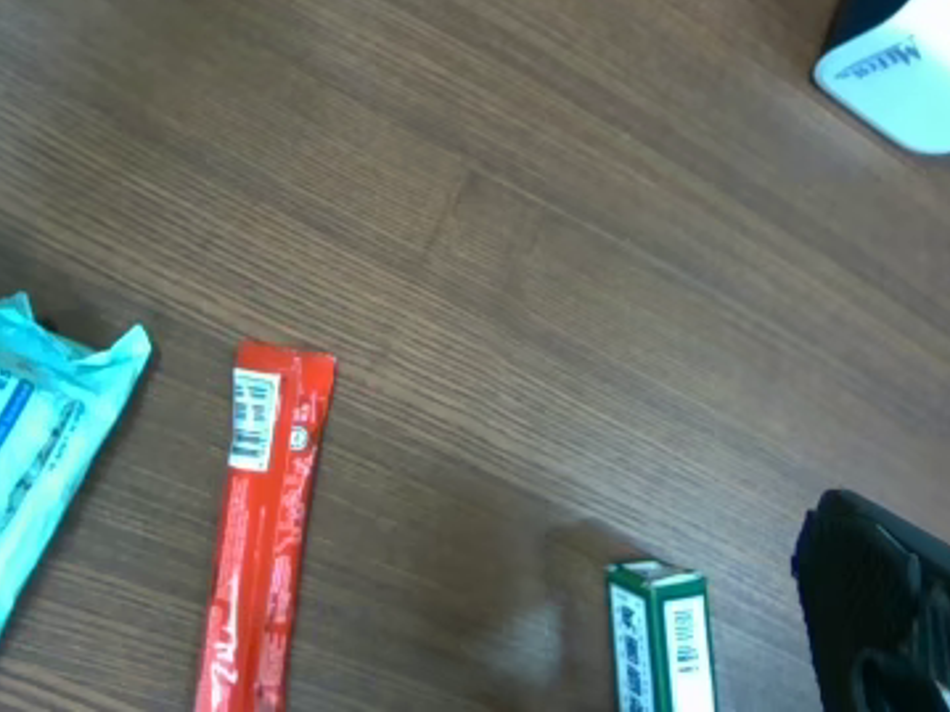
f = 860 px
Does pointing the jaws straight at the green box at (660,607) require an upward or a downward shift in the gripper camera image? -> Down from the camera's view.
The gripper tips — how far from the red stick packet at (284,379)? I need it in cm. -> I estimate 20.4 centimeters.
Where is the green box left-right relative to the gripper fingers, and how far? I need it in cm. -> 10.2 centimeters right to line up with the green box.
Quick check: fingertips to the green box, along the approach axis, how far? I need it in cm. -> That'd be 14.8 centimeters.
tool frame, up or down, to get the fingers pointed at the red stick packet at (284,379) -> In the gripper's frame, the vertical direction toward the red stick packet at (284,379) is down.
